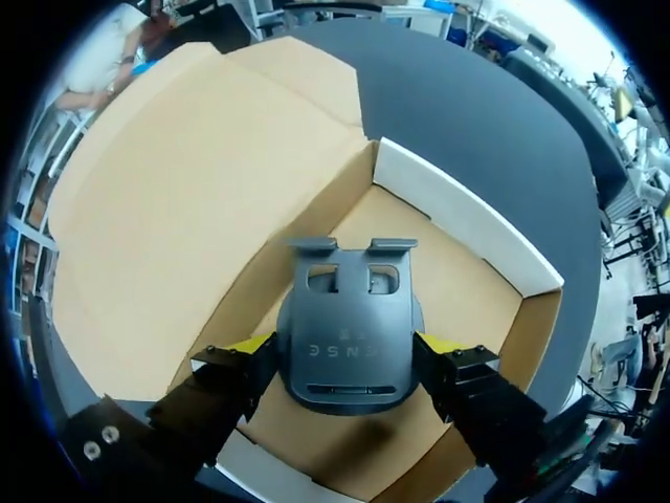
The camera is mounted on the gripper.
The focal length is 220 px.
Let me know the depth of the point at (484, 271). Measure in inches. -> 5.1
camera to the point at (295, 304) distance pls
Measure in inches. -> 4.3
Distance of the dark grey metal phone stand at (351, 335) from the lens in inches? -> 4.1
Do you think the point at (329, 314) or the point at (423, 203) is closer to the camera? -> point at (329, 314)
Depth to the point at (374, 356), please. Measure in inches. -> 4.0
